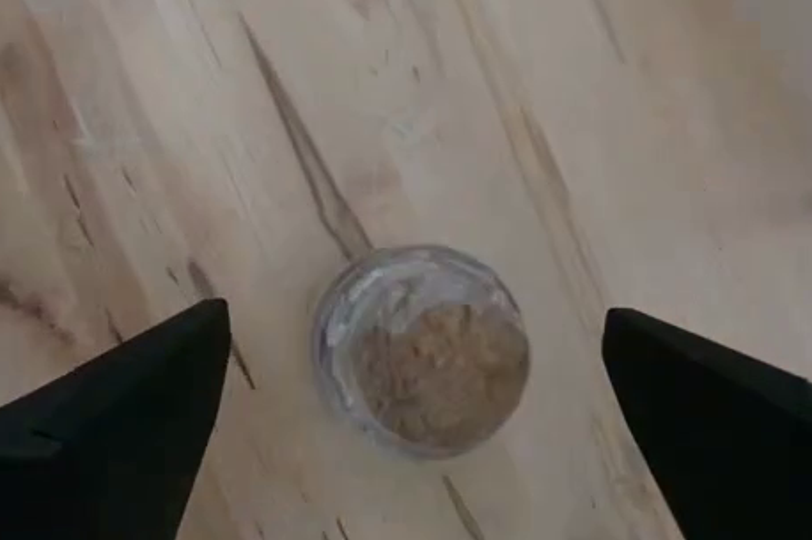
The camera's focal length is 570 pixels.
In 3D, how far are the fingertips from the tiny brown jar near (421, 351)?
1.3 cm.
